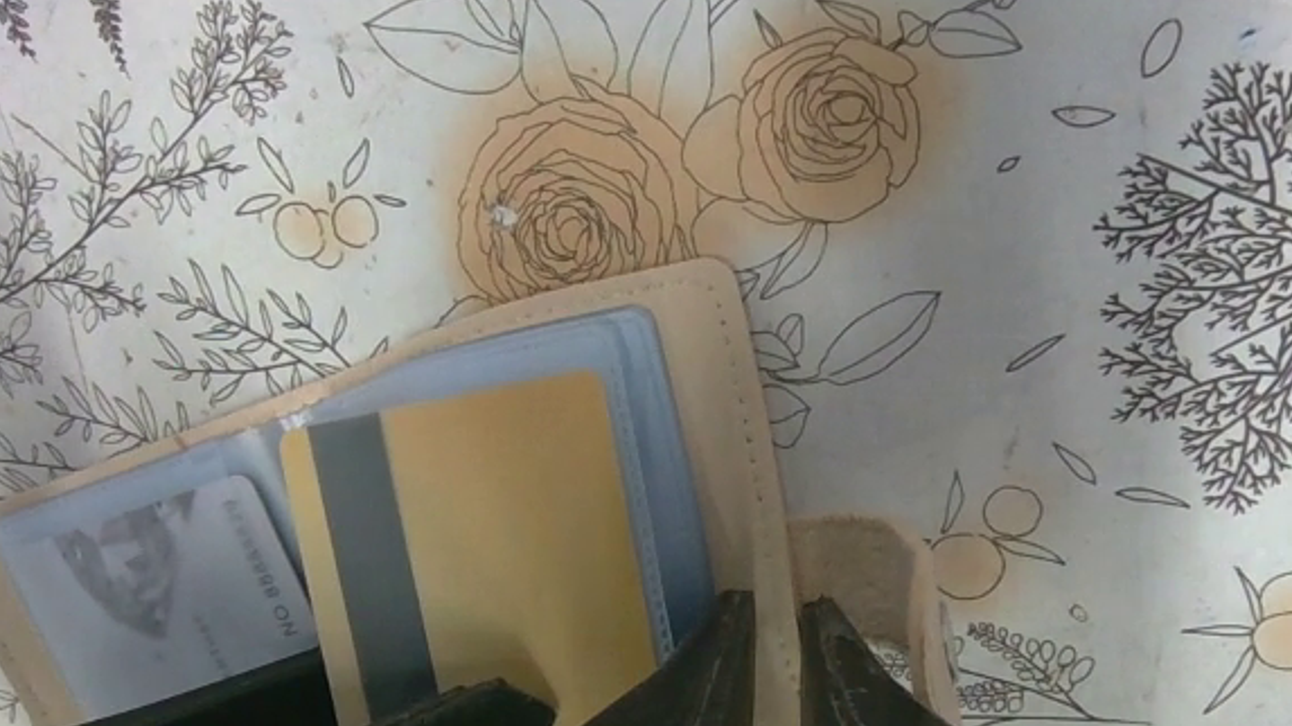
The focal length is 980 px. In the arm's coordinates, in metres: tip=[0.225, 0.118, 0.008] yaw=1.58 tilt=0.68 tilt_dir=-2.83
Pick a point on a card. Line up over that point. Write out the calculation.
Card: pixel (461, 506)
Going straight down, the gripper lands at: (777, 613)
Error right in the picture: about -0.043 m
Error up in the picture: about 0.019 m
Picture right, in the arm's axes = (cos(yaw), sin(yaw)) = (cos(1.58), sin(1.58)) = (-0.009, 1.000)
Picture up, in the arm's axes = (-sin(yaw), cos(yaw)) = (-1.000, -0.009)
Move = error right * picture right + error up * picture up = -0.043 * (-0.009, 1.000) + 0.019 * (-1.000, -0.009) = (-0.019, -0.043) m
Goal = tip + move = (0.225, 0.118) + (-0.019, -0.043) = (0.206, 0.075) m
Length of the move = sqrt((-0.019)^2 + (-0.043)^2) = 0.047 m
Lined up before the move (within 0.02 m)? 0.047 >= 0.02, so no
